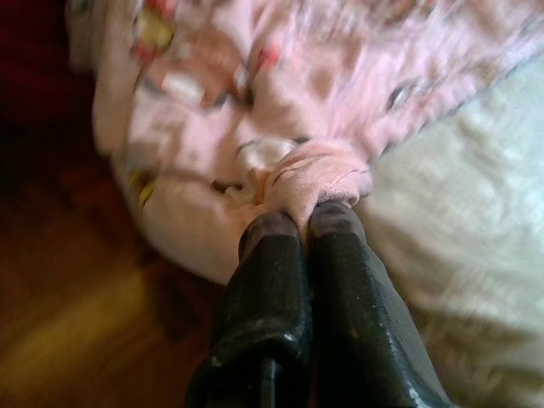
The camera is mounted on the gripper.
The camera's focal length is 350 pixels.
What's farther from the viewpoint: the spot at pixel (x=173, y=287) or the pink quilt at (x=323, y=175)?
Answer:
the spot at pixel (x=173, y=287)
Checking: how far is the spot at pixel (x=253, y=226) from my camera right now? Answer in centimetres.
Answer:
8 centimetres
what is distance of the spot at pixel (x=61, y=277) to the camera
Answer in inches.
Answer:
33 inches
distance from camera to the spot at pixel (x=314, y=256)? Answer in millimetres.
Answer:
67 millimetres
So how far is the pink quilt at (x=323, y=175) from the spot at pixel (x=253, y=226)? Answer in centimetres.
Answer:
3 centimetres
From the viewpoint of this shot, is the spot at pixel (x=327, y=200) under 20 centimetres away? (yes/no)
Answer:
yes
